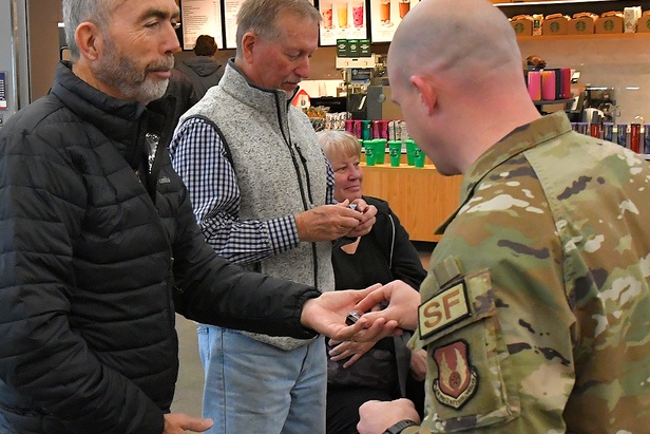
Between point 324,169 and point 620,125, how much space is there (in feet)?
19.1

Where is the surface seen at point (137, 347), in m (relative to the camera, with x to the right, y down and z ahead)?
(-0.35, 0.25, 1.73)

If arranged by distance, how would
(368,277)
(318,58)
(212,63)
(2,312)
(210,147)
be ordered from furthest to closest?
(318,58) → (212,63) → (368,277) → (210,147) → (2,312)

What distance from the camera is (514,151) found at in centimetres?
125

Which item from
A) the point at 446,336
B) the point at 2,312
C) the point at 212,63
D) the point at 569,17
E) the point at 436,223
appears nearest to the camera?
the point at 446,336

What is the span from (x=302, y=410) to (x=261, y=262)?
44 centimetres

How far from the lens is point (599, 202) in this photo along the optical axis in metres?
1.20

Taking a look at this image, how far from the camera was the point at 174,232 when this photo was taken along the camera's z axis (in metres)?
1.91

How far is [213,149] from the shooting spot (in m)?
2.32

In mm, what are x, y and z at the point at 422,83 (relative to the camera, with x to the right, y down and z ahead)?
(141, -192, 1319)

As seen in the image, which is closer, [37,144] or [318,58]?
[37,144]

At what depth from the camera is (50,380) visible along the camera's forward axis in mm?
1590

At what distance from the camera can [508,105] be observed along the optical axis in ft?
4.27

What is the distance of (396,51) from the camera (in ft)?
4.47

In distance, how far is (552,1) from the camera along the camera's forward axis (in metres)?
9.43

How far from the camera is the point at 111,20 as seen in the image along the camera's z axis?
1721mm

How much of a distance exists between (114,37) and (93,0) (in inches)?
3.0

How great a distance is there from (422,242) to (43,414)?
23.8ft

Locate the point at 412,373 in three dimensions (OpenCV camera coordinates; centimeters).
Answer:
(27, 48, 278)

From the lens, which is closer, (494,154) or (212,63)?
(494,154)

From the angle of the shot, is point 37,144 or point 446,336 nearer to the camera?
point 446,336

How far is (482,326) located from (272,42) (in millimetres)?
1406

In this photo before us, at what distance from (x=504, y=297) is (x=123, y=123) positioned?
901 mm
